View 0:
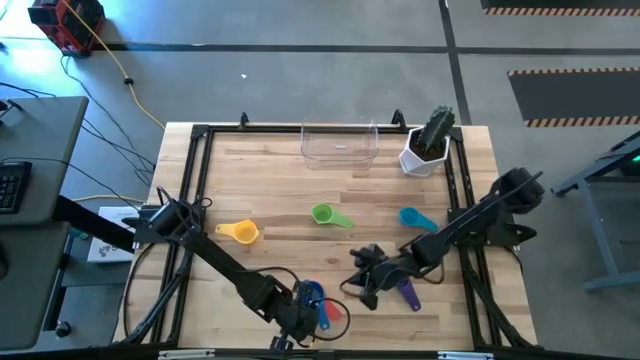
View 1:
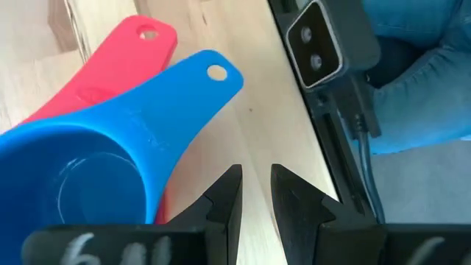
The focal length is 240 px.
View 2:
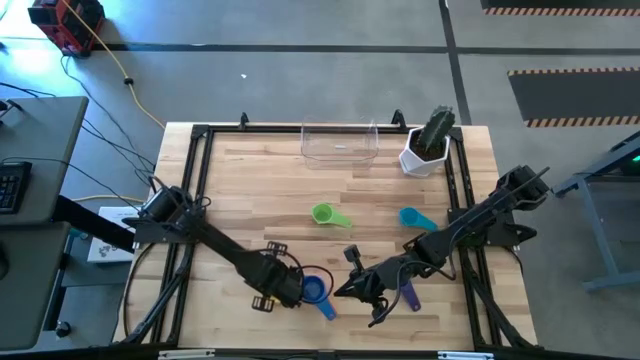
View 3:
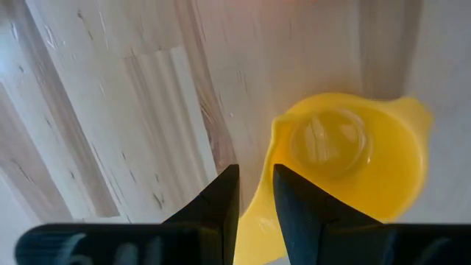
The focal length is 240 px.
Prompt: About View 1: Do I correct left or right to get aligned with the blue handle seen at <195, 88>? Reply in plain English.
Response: Left, that's it.

